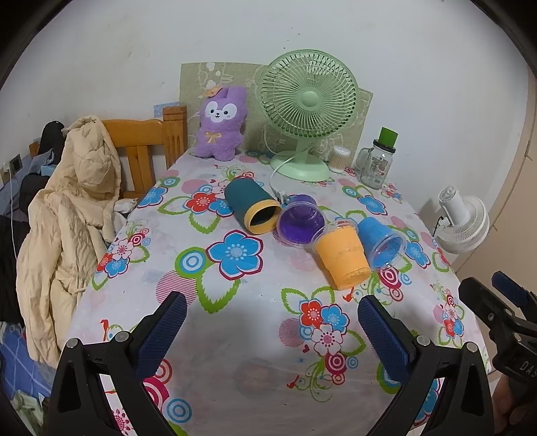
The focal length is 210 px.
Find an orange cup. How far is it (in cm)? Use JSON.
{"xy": [342, 257], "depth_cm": 25.8}
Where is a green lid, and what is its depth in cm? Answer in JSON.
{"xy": [387, 137], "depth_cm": 46.4}
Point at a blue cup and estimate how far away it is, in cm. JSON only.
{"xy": [381, 241], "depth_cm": 27.9}
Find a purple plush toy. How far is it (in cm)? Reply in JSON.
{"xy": [220, 124], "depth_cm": 48.0}
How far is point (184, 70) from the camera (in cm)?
43.3
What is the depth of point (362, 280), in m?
0.272
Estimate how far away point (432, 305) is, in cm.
26.7
